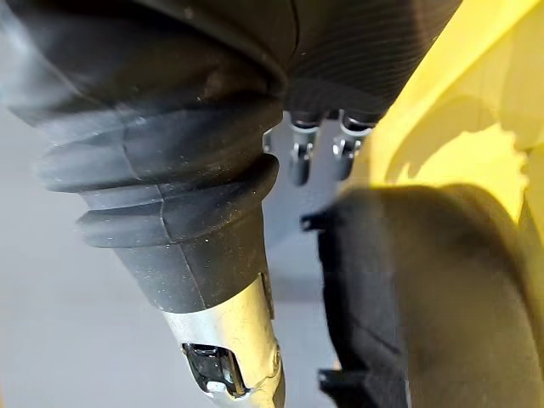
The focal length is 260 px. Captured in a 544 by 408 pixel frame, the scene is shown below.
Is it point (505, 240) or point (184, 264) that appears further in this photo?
point (505, 240)

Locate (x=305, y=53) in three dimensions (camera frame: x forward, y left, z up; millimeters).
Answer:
(67, -10, 42)

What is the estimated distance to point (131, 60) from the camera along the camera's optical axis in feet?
0.14

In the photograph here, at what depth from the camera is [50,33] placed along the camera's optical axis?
3.8 centimetres

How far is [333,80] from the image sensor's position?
8.1 centimetres

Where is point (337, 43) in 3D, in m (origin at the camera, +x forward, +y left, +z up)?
(0.066, -0.018, 0.044)

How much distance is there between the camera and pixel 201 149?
54 mm

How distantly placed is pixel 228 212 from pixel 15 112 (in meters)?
0.05

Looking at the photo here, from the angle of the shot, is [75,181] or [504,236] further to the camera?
[504,236]

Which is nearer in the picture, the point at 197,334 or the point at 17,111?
the point at 17,111

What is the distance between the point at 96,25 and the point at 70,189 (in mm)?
40

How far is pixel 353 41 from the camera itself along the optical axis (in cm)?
6.6

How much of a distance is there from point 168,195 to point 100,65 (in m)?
0.03

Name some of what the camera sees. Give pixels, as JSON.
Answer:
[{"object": "dark housing", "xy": [424, 280]}]

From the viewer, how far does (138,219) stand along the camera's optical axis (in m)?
0.06

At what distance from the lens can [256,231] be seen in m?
0.08

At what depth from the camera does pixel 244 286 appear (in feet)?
0.28

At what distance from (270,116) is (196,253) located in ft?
0.13
